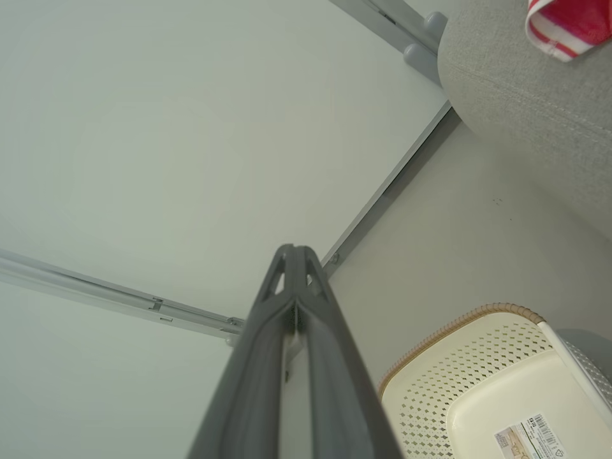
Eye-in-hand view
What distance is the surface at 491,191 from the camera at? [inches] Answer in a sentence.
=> In this image, the depth of the surface at 491,191 is roughly 26.4 in.
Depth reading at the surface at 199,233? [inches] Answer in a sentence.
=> Looking through the camera, the surface at 199,233 is about 36.2 in away.
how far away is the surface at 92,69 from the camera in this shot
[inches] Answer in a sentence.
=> Along the camera's viewing axis, the surface at 92,69 is 25.4 in out.
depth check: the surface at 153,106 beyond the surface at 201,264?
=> Nope
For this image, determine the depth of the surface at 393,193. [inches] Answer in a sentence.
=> Judging by eye, the surface at 393,193 is 37.9 in from the camera.
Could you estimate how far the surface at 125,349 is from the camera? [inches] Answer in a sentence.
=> The camera is separated from the surface at 125,349 by 32.4 in.
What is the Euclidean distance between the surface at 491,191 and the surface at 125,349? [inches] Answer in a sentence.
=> The surface at 491,191 and the surface at 125,349 are 39.0 in apart.
